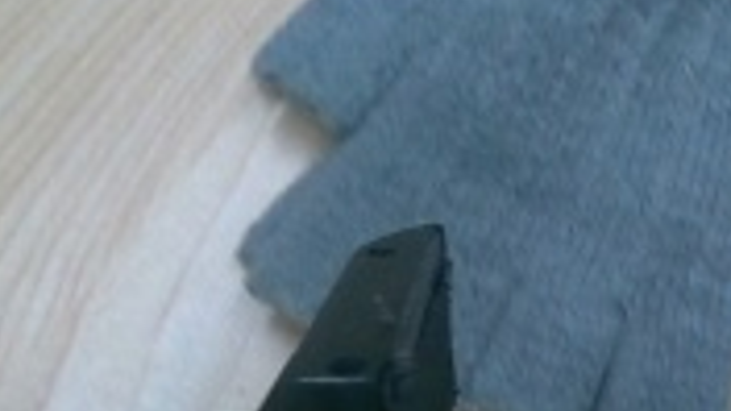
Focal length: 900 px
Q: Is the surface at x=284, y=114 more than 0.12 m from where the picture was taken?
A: Yes.
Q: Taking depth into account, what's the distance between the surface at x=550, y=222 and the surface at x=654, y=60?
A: Around 0.040 m.
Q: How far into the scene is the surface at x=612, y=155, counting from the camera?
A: Approximately 0.170 m.
